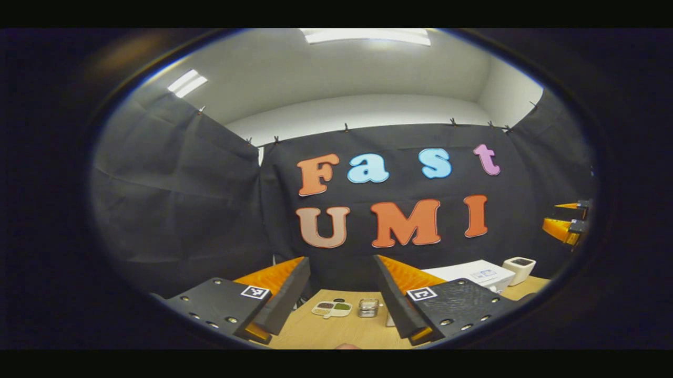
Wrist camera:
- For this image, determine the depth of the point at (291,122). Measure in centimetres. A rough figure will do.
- About 173 centimetres.
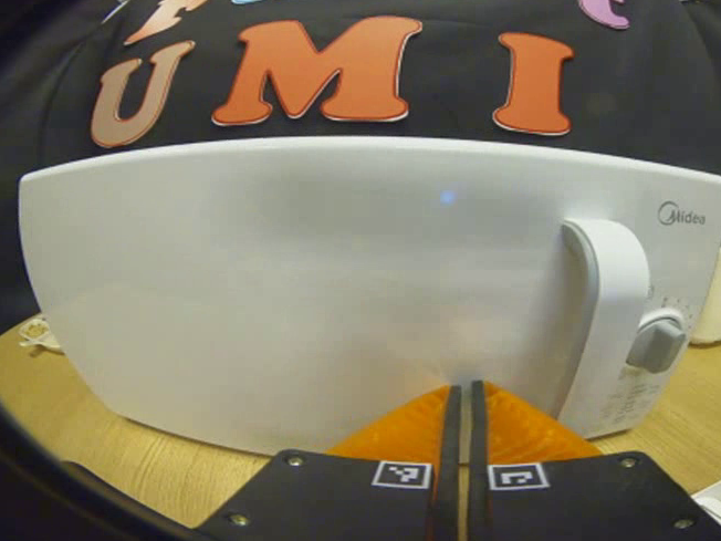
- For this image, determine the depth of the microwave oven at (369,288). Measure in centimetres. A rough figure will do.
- About 14 centimetres.
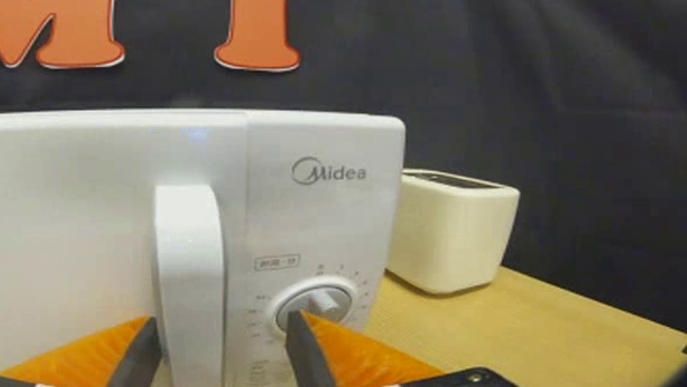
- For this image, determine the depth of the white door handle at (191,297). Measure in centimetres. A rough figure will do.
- About 11 centimetres.
